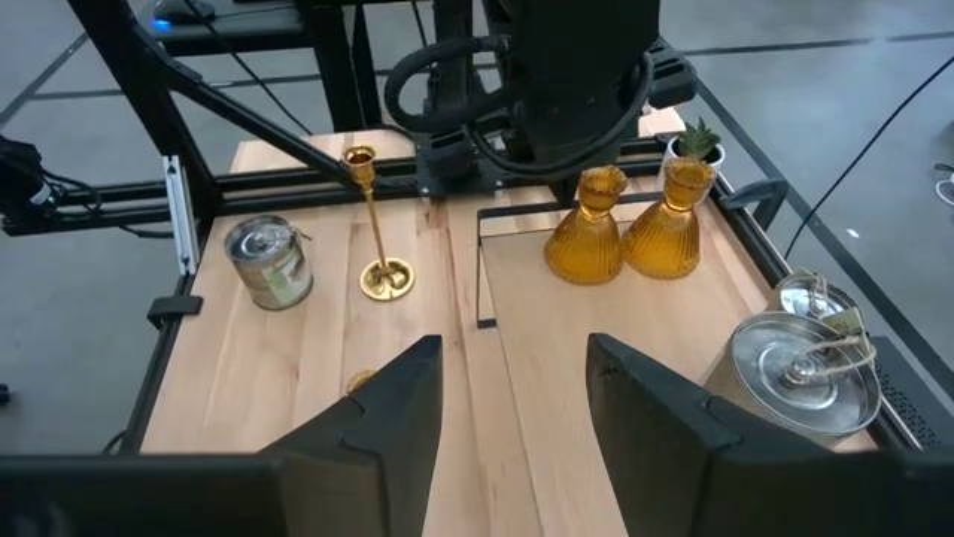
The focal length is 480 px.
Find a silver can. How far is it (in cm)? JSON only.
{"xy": [263, 243], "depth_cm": 53.8}
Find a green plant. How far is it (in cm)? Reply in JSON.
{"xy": [696, 139], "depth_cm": 65.1}
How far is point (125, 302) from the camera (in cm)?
165.9
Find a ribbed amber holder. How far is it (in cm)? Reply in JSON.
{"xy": [661, 237], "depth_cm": 41.4}
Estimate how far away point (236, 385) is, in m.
0.524
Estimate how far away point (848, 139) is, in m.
2.237
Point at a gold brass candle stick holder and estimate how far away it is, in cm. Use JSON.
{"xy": [389, 273], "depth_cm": 61.2}
